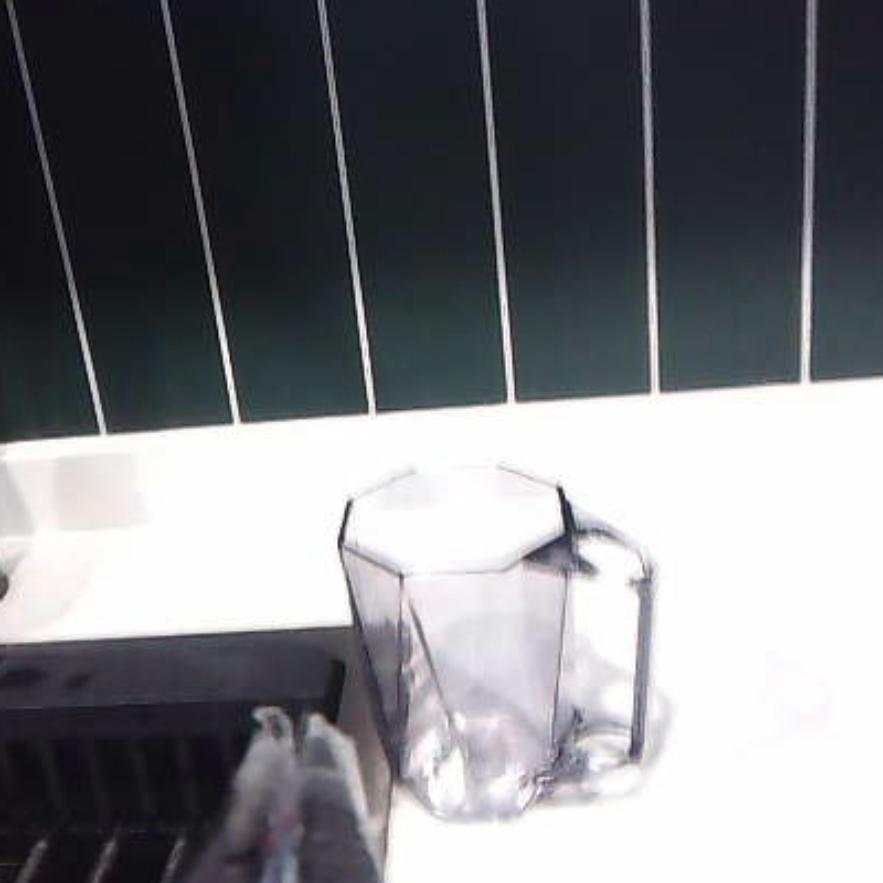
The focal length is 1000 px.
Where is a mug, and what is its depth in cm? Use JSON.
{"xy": [475, 634], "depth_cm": 31.5}
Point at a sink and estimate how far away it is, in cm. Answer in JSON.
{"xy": [1, 764], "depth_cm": 43.6}
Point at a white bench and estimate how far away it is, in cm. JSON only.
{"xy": [866, 590], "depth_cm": 44.8}
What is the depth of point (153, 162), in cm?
51.9
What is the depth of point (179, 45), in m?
0.500
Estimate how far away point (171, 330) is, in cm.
54.8
